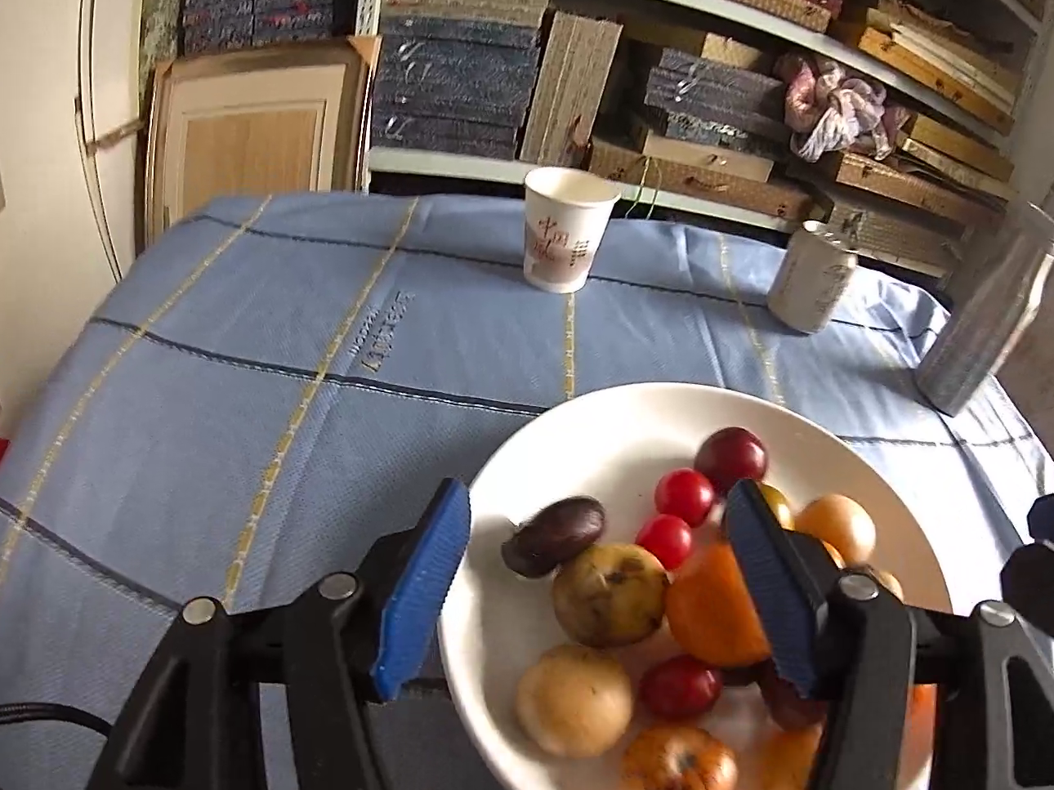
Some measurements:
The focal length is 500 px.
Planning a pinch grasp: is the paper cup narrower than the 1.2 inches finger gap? no
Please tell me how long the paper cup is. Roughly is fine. 4 inches
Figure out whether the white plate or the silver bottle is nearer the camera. the white plate
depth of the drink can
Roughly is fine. 16 inches
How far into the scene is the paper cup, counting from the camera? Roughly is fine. 14 inches
